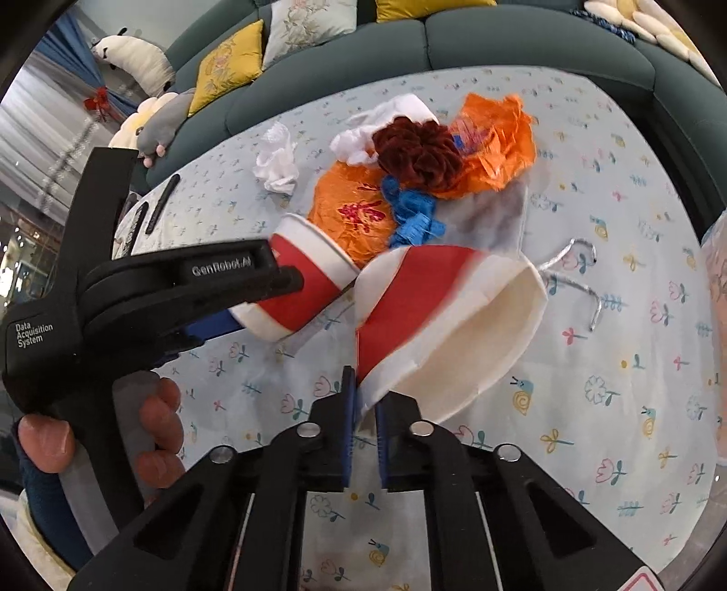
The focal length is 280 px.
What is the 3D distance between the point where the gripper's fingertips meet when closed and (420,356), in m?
0.037

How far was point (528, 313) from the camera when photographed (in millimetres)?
120

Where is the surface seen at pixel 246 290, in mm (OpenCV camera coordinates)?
(-50, -7, 112)

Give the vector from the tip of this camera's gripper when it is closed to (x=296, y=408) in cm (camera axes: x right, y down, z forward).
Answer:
(-5.0, 3.6, 5.8)

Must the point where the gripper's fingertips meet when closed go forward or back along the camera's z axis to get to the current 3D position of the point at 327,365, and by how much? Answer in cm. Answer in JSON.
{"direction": "forward", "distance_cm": 6.1}

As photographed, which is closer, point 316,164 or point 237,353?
point 237,353

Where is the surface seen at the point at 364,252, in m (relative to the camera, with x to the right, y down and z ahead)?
(0.000, -0.036, 0.186)

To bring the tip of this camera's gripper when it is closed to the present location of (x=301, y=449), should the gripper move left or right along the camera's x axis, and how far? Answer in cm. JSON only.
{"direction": "left", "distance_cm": 1.9}

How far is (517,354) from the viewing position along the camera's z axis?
131 mm

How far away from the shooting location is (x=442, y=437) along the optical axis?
7.3cm

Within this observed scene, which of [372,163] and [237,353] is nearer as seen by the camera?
[372,163]

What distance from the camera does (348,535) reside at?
0.456ft

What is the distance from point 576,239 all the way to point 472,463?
0.549 ft

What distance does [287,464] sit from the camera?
0.062 metres

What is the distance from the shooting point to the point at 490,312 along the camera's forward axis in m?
0.122

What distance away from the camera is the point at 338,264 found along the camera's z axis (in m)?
0.183

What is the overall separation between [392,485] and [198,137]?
121.3 centimetres

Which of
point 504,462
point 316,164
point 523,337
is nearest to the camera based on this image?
point 504,462

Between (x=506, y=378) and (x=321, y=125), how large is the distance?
359mm

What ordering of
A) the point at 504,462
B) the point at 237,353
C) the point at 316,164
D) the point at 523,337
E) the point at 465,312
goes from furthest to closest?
the point at 316,164
the point at 237,353
the point at 523,337
the point at 465,312
the point at 504,462

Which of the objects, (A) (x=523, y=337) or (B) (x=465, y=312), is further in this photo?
(A) (x=523, y=337)

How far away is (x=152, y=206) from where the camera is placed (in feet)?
1.673

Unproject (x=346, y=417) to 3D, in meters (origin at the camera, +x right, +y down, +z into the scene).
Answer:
(-0.006, 0.036, 0.087)

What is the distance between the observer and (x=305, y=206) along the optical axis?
0.263m

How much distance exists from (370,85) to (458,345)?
396 mm

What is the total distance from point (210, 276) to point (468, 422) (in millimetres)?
148

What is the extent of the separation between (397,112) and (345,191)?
0.096 m
